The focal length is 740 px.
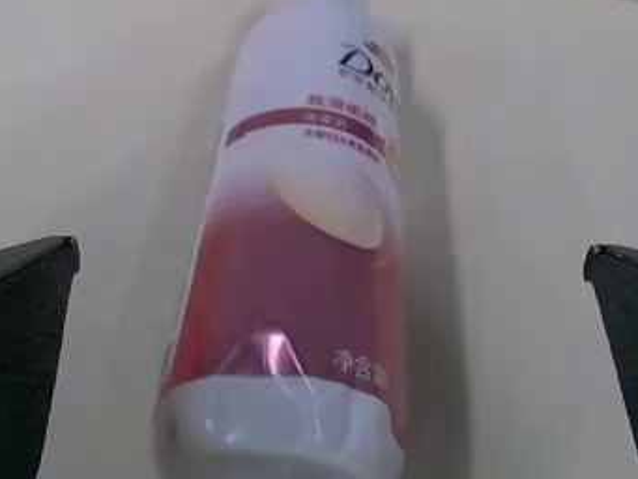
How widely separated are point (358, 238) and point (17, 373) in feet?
0.211

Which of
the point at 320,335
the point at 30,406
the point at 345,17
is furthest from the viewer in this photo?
the point at 345,17

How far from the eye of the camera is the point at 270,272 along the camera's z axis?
0.116 metres

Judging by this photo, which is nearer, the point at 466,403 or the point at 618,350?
the point at 618,350

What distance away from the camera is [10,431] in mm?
74

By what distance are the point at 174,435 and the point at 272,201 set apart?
0.044m

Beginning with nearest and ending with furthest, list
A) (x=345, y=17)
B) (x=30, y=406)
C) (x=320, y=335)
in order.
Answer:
1. (x=30, y=406)
2. (x=320, y=335)
3. (x=345, y=17)

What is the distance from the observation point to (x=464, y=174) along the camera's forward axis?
0.584ft

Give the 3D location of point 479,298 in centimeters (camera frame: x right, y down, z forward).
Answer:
(3.2, 1.2, 15.2)

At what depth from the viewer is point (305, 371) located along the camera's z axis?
106 mm

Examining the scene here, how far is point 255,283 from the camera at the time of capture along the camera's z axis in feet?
0.377

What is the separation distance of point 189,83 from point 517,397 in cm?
12.0

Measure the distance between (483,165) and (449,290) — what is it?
4.1 cm

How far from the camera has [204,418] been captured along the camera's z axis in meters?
0.102

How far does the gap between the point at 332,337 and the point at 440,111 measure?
0.331 feet

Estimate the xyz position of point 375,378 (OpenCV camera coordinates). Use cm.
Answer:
(0.8, 2.0, 11.0)

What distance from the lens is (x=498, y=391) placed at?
13.5 cm

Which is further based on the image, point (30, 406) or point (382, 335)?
point (382, 335)

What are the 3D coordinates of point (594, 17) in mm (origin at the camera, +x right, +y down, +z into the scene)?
(83, -67, 229)

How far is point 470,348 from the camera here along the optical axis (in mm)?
143

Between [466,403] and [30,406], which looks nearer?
[30,406]

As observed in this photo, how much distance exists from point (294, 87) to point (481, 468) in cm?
8.0

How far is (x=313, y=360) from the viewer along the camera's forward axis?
4.23 inches
